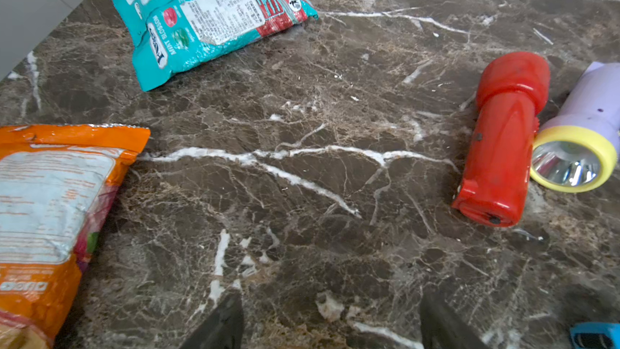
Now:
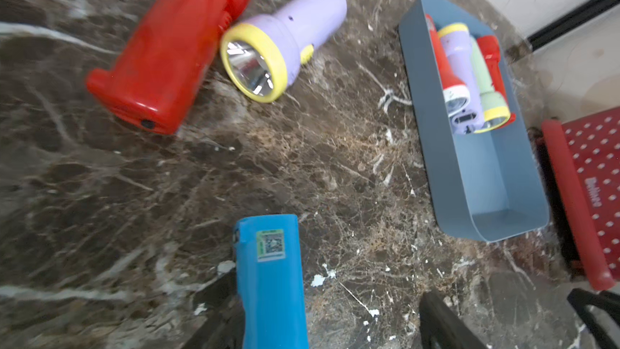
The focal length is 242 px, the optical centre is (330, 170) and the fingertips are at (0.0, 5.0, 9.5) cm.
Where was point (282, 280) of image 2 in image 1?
out of view
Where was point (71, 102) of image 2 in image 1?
[426, 200]
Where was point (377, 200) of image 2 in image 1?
out of view
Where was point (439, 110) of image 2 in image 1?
out of view
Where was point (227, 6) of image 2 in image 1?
[535, 112]
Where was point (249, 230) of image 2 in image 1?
out of view
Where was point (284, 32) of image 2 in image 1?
[608, 126]
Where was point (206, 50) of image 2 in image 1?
[529, 154]
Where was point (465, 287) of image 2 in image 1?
out of view
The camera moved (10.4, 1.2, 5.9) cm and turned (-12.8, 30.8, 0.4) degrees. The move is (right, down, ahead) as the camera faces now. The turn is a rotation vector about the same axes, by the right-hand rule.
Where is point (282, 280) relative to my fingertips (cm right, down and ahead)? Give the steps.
Match in image 1: out of view, so can't triangulate
Depth ≈ 12.9 cm
Right of the camera ≈ -2.6 cm
Down from the camera ≈ 5.5 cm
Offset = (right, down, depth) − fingertips = (-2.6, 5.5, 12.9) − (0.0, 5.0, 9.5) = (-2.6, 0.5, 3.4) cm
Would the fingertips close on that exact spot? no
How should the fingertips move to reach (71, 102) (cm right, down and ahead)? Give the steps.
Match in image 1: (426, 200)
Lens distortion: small
Corrected for the turn = (426, 200) rotated by (12.8, -30.8, -0.4) degrees = (290, 144)
Shift in x = 290 − 71 = 219 px
Pixels from centre = 290 − 330 = -40 px
Depth = (focal length × move right − pixels from centre × move ahead) / shift = (242 × 10.4 − (-40) × 5.9) / 219 = (2516.8 − (-236)) / 219 = 2752.8 / 219 = 12.6 cm
Right of the camera ≈ -13.6 cm
Down from the camera ≈ -3.4 cm
Offset = (right, down, depth) − fingertips = (-13.6, -3.4, 12.6) − (0.0, 5.0, 9.5) = (-13.6, -8.4, 3.1) cm
Would the fingertips close on that exact spot? no
